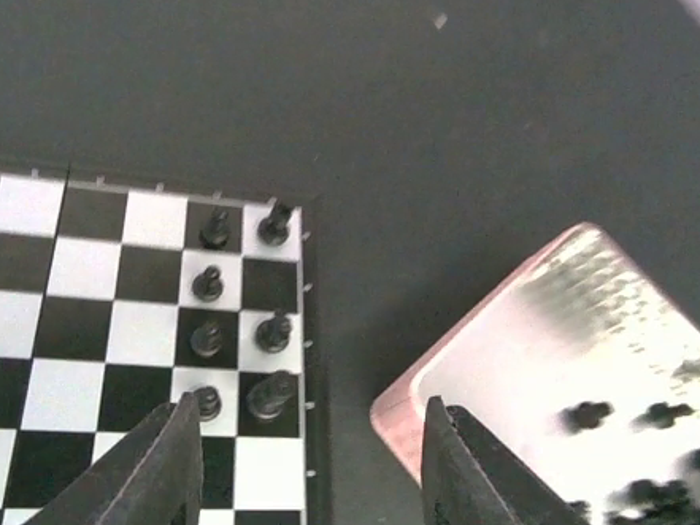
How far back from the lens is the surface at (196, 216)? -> About 13.2 inches.
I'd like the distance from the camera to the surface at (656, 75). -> About 22.0 inches.
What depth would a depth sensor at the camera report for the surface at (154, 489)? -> About 2.9 inches.
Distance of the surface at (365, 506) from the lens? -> About 12.5 inches.
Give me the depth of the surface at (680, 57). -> About 23.0 inches.
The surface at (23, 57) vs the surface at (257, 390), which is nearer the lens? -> The surface at (257, 390).
